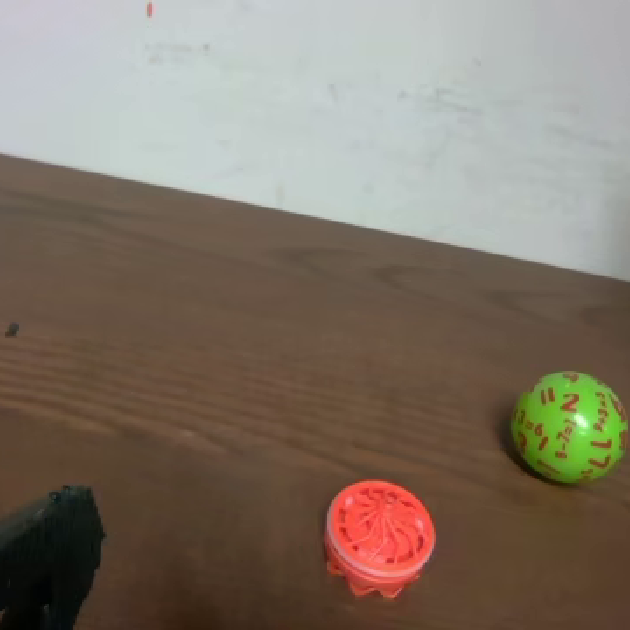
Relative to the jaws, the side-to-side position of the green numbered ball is 11.8 cm to the right.
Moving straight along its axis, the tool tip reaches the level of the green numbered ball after 18.9 cm.
